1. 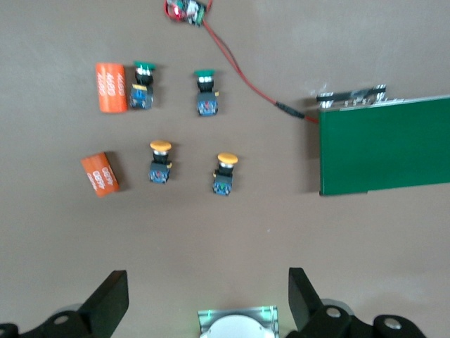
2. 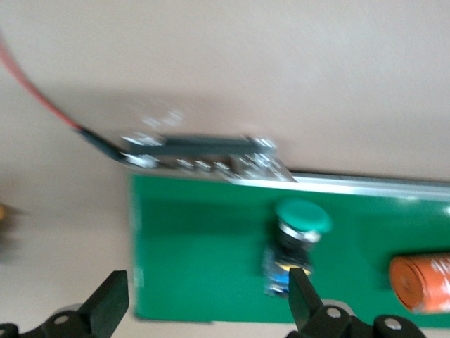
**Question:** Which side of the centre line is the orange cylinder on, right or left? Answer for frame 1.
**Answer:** left

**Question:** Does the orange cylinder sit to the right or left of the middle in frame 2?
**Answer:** right

